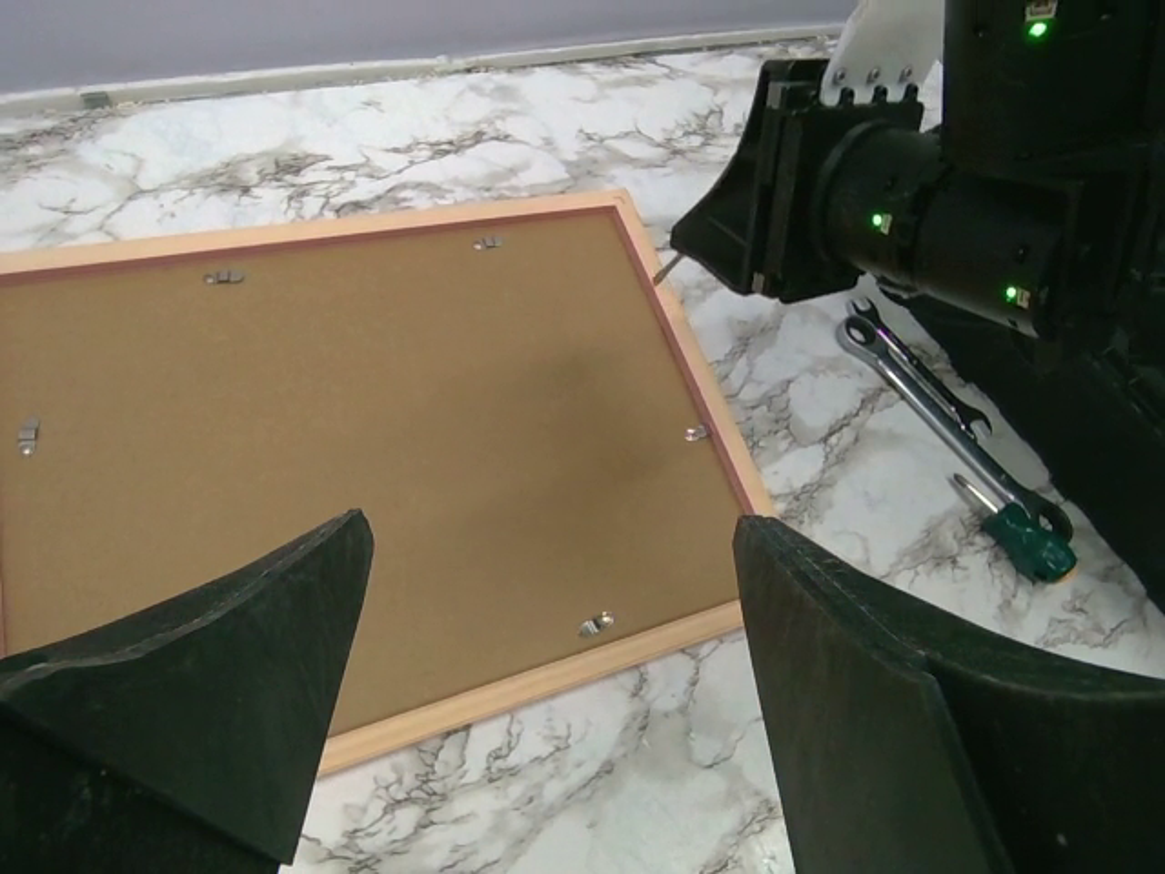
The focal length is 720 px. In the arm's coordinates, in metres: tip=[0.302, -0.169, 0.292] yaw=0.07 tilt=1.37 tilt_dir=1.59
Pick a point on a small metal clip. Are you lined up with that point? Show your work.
Small metal clip: pixel (30, 432)
Where the gripper would land, going straight down: (460, 711)
Error right in the picture: about -0.245 m
Error up in the picture: about 0.135 m
Picture right, in the arm's axes = (cos(yaw), sin(yaw)) = (cos(0.07), sin(0.07)) = (0.998, 0.070)
Picture up, in the arm's axes = (-sin(yaw), cos(yaw)) = (-0.070, 0.998)
Move = error right * picture right + error up * picture up = -0.245 * (0.998, 0.070) + 0.135 * (-0.070, 0.998) = (-0.254, 0.118) m
New position = tip + move = (0.302, -0.169) + (-0.254, 0.118) = (0.048, -0.051) m
Distance to move = sqrt((-0.254)^2 + 0.118^2) = 0.280 m
Lined up (within 0.02 m)? 0.280 >= 0.02, so no
